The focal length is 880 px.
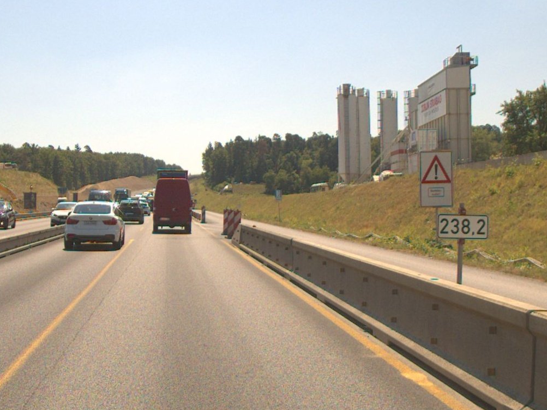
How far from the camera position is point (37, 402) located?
655 cm

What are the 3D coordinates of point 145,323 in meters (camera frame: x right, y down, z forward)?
(-1.64, 1.44, 11.17)

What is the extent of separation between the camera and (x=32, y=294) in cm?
1457

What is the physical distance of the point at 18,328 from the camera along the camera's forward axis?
10.4m

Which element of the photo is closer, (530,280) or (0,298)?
(0,298)

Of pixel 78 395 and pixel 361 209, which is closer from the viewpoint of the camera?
pixel 78 395

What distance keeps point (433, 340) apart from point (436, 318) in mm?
395

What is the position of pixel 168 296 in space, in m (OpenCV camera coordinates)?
(-1.70, 1.42, 14.15)

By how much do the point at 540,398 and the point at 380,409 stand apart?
114cm

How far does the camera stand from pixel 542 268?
21327 millimetres

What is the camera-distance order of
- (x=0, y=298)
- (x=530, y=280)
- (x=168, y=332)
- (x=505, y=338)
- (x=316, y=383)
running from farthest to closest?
1. (x=530, y=280)
2. (x=0, y=298)
3. (x=168, y=332)
4. (x=316, y=383)
5. (x=505, y=338)

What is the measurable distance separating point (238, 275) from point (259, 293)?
3.43 m

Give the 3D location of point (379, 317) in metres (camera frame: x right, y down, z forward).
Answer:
(1.25, 1.28, 10.64)

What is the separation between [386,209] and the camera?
53.0 meters

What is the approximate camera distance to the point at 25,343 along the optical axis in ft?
30.6

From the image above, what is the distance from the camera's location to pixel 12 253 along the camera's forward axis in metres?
24.5

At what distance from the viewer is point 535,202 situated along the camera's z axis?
34585mm

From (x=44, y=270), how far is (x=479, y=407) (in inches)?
551

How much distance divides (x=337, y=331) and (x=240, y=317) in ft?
6.32

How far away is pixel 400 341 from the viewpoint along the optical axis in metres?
9.49

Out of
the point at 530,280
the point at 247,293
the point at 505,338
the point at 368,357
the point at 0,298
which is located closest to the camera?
the point at 505,338

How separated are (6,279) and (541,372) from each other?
1281cm

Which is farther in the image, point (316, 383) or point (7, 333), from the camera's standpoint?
point (7, 333)
